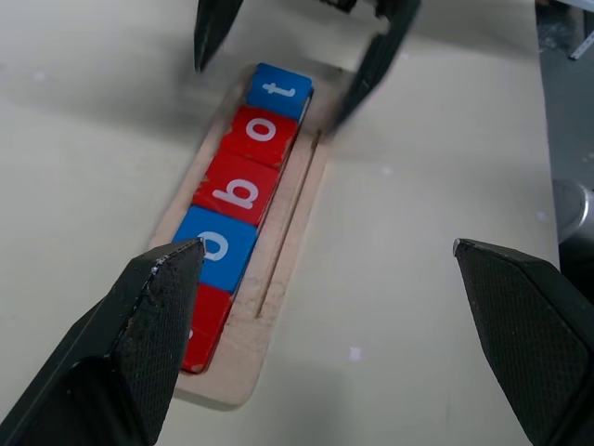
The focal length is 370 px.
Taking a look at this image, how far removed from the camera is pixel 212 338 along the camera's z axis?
14.2 cm

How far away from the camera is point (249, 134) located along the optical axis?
0.19 m

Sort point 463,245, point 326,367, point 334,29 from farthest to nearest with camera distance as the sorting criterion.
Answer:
1. point 334,29
2. point 326,367
3. point 463,245

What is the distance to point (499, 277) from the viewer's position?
3.13 inches

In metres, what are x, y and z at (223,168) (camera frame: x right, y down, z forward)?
(-0.035, -0.027, 0.177)

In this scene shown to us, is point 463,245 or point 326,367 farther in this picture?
point 326,367

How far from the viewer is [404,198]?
0.623ft

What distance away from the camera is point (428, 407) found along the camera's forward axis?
0.472ft

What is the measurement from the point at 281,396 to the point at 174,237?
0.260 feet

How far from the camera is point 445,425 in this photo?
0.462 ft

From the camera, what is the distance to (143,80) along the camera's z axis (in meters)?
0.21

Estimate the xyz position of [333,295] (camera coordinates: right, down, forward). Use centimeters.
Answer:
(1.7, 3.1, 16.3)

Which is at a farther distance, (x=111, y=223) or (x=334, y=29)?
(x=334, y=29)

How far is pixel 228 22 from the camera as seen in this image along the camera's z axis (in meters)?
0.19

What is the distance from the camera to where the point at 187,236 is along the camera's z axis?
159 mm

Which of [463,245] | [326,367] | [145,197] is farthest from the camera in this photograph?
[145,197]

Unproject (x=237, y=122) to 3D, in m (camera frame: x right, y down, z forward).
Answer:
(-0.031, -0.053, 0.191)

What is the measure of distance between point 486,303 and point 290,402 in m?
0.09

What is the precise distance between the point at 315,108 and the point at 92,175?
122mm

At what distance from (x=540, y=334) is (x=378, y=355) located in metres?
0.09

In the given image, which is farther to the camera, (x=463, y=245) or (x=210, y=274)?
(x=210, y=274)

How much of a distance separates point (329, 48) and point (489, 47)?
119mm

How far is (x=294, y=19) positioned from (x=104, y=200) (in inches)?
6.69
